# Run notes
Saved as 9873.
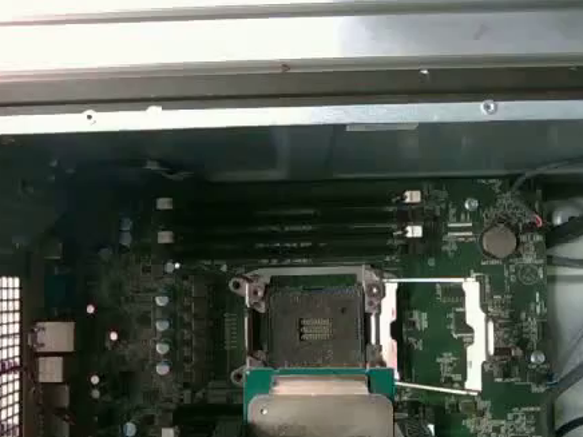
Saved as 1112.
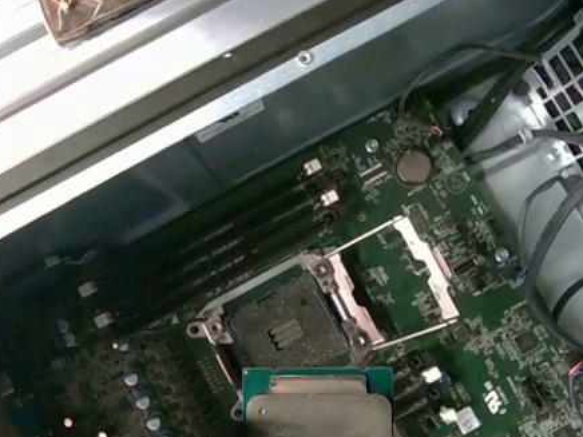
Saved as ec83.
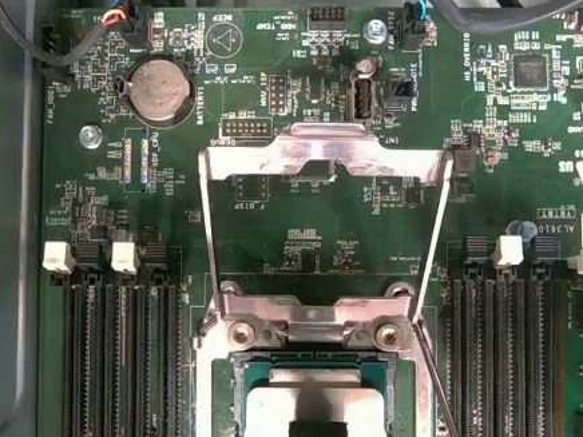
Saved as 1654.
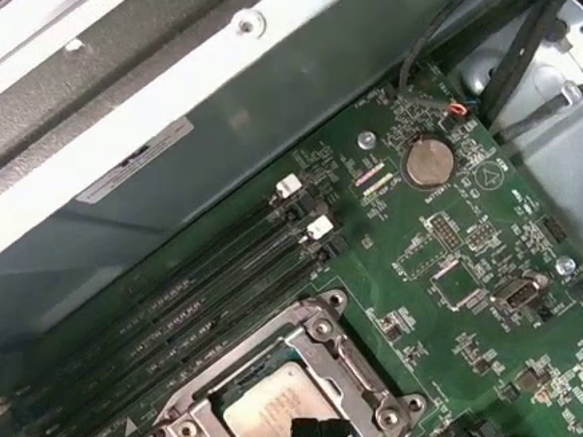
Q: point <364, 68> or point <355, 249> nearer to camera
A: Point <364, 68>.
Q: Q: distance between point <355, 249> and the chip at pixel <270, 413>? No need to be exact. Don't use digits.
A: Three inches.
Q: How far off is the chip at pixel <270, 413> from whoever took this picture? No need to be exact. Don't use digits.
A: Eight inches.
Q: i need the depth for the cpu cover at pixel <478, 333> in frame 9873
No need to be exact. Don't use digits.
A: Thirteen inches.
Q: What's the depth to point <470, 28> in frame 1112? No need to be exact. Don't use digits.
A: Ten inches.
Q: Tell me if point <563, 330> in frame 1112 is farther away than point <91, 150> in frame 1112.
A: Yep.
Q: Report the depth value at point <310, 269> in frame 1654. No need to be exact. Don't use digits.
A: Nine inches.
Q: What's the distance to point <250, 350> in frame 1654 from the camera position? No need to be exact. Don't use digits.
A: Nine inches.
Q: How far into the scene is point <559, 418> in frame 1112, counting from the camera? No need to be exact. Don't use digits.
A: Twelve inches.
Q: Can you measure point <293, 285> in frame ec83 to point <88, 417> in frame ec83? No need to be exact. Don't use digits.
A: Three inches.
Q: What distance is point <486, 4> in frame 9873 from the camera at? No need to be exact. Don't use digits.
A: Fourteen inches.
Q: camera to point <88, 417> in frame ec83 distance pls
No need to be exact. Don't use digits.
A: Seven inches.
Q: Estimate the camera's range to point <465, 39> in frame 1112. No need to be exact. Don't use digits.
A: Eleven inches.
